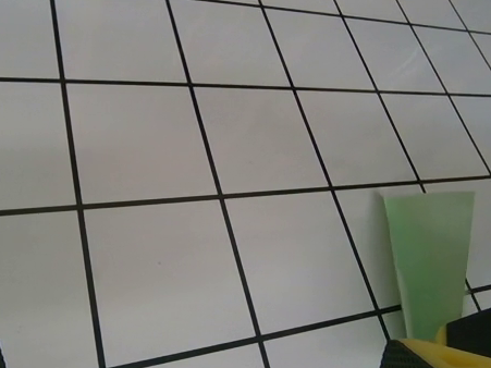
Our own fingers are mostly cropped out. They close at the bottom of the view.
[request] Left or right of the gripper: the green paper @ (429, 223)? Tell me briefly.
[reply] Right, that's it.
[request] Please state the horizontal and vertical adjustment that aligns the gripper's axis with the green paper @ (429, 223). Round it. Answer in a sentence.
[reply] You'd move 20 cm to the right and 10 cm down.
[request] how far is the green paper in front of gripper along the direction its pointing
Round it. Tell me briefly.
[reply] Roughly 24 cm.
